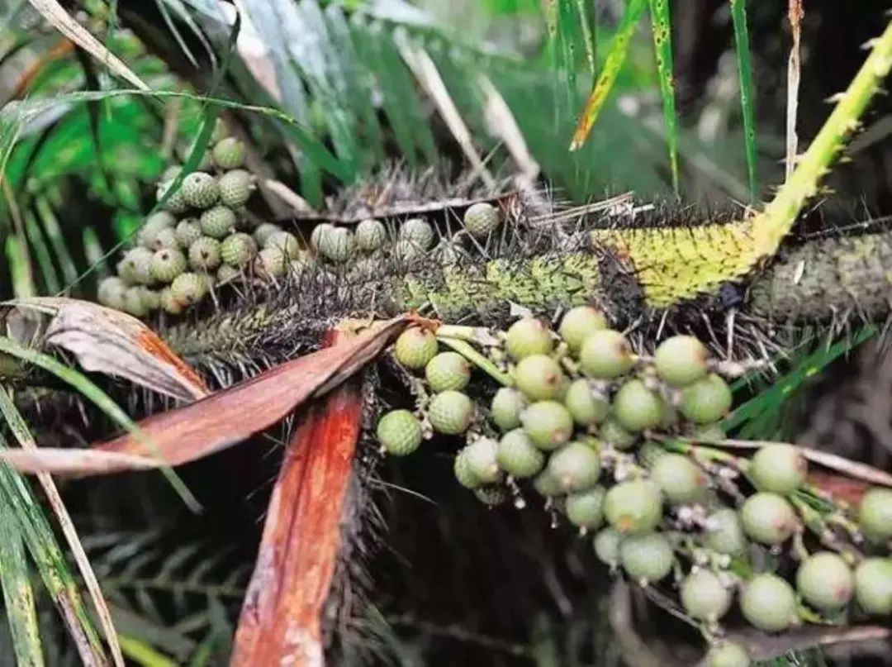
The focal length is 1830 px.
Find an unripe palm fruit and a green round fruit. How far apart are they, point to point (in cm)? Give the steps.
Unripe palm fruit: pixel (768, 518), depth ≈ 47.6 cm
Green round fruit: pixel (768, 602), depth ≈ 47.5 cm
Difference across the image ≈ 2.2 cm
Depth difference = 47.6 - 47.5 = 0.1 cm
Total distance = sqrt(difference across the image^2 + depth difference^2) = sqrt(2.2^2 + 0.1^2) = 2.2 cm
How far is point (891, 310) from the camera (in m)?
0.524
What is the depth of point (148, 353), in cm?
55.3
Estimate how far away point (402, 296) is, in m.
0.588
